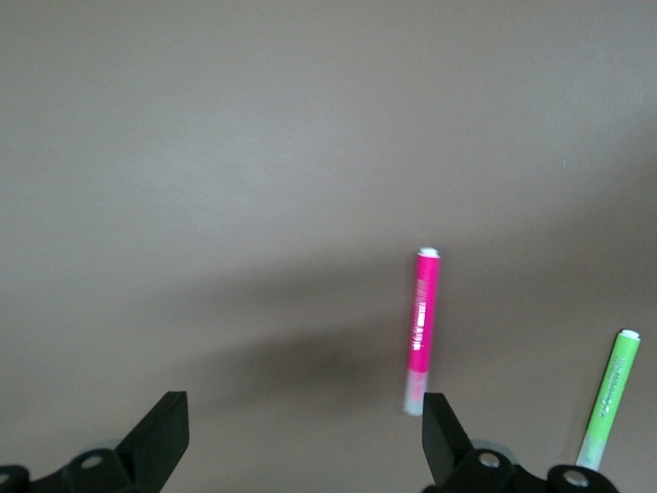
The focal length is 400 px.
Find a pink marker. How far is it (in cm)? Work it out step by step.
Position in the image: (427, 269)
Endpoints: (413, 414), (430, 247)
Apparent size = sqrt((430 - 413)^2 + (414 - 247)^2) = 168 px
Physical size: about 13.6 cm
Depth = focal length * physical size / apparent size = 400 * 13.6 / 168 = 32.4 cm
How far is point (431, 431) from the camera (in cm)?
13.5
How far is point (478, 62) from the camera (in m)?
0.302
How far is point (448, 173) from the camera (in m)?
0.307
